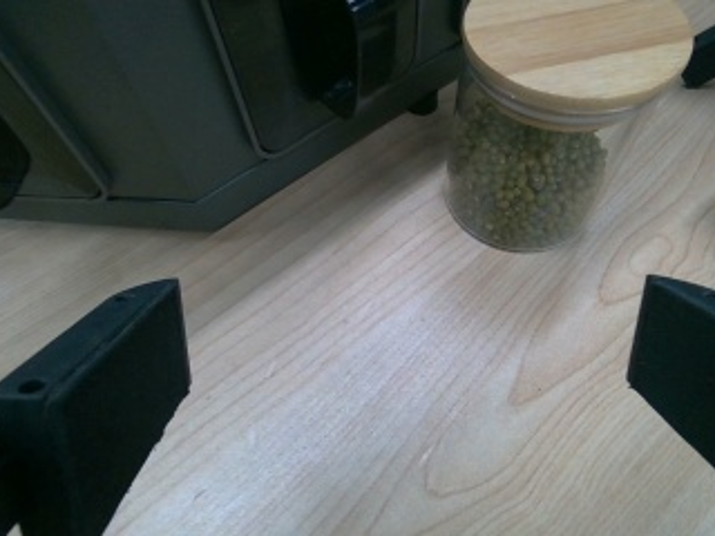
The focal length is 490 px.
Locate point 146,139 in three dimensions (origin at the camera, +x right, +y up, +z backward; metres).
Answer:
(-0.066, 0.040, -0.152)

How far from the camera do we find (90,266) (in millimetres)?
205

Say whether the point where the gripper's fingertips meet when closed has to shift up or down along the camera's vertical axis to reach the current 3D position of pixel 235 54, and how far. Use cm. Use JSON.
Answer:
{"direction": "up", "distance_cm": 7.1}

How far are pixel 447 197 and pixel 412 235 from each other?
2.2 cm

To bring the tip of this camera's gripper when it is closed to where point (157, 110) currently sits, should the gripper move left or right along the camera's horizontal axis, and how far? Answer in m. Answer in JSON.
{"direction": "left", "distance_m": 0.069}

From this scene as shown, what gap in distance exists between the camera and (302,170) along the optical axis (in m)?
0.214

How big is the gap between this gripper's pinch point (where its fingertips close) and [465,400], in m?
0.074

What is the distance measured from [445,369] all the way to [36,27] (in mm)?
157

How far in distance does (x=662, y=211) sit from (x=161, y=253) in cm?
21.5

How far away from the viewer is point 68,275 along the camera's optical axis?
202mm

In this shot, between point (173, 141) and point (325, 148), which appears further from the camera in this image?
point (325, 148)

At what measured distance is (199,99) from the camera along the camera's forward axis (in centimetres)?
15.1

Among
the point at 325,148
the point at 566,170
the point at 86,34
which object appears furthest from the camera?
the point at 325,148

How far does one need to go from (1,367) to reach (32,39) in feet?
0.412

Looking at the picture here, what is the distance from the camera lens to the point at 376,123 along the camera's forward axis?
229mm

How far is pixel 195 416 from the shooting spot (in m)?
0.170

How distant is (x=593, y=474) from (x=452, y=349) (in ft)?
0.195

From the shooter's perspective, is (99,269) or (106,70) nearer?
(106,70)

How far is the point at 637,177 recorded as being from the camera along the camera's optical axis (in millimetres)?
217

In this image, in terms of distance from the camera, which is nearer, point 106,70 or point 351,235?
point 106,70

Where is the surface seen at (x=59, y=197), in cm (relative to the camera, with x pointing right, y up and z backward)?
(-11.2, 2.6, -18.1)

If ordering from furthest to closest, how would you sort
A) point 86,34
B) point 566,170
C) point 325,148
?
point 325,148 → point 566,170 → point 86,34

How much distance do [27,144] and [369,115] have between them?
13.1 centimetres

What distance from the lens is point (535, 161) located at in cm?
15.7

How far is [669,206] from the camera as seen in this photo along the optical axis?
208mm

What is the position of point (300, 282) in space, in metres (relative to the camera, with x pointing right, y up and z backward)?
(-0.023, -0.006, -0.196)

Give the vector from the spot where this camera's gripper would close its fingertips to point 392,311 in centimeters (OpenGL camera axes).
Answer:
(0.4, -0.9, -7.5)
